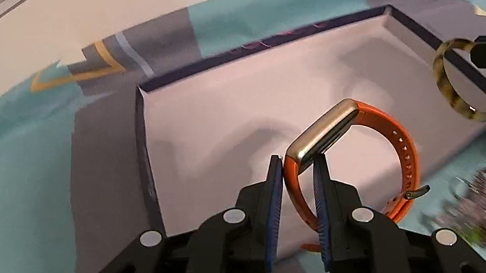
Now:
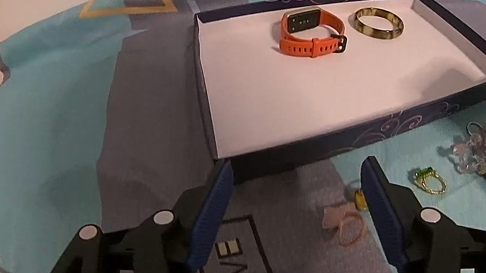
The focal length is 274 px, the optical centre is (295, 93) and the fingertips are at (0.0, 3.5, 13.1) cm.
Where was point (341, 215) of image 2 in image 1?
out of view
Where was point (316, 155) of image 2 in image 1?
[283, 254]
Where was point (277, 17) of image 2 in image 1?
[227, 71]
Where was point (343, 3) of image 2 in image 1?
[303, 39]
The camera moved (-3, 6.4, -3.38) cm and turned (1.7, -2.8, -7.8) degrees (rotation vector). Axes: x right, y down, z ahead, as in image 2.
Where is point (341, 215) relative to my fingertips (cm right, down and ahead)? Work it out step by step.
In image 1: out of view, so can't triangulate
Depth by eye ≈ 15.4 cm
Right of the camera ≈ 2.8 cm
Down from the camera ≈ 7.5 cm
From the fingertips = (right, down, depth) - fingertips = (2.8, 7.5, 15.4) - (0.0, 3.5, 13.1) = (2.8, 4.0, 2.3) cm
Between the fingers? no
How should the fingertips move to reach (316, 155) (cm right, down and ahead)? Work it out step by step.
In image 1: (283, 254)
Lens distortion: too large to triangulate
Depth by eye ≈ 17.3 cm
Right of the camera = (x - centre x) * depth / focal length = (316 - 295) * 17.3 / 274 = 1.3 cm
Down from the camera = (y - centre y) * depth / focal length = (155 - 93) * 17.3 / 274 = 3.9 cm
From the fingertips = (right, down, depth) - fingertips = (1.3, 3.9, 17.3) - (0.0, 3.5, 13.1) = (1.3, 0.4, 4.2) cm
Between the fingers? no
